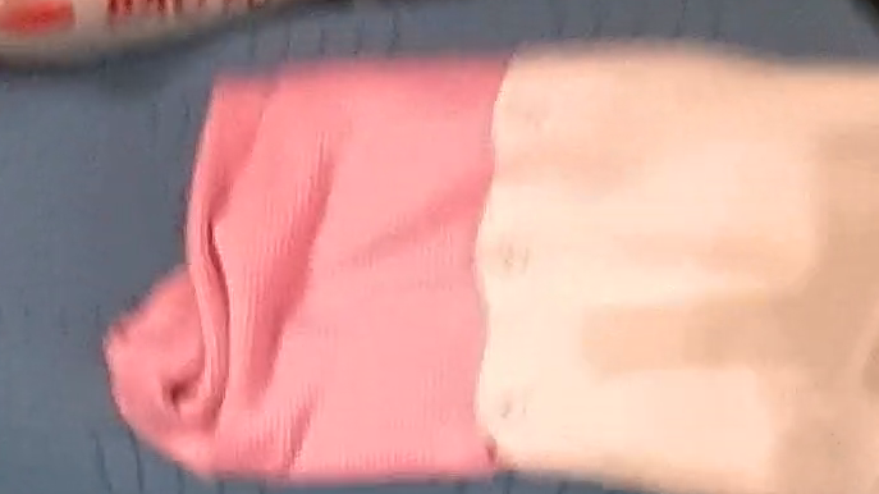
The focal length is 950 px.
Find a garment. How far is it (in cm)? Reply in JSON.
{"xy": [645, 266], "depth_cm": 37.0}
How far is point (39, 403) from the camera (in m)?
0.485
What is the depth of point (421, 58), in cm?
55.9
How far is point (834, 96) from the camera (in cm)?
36.3
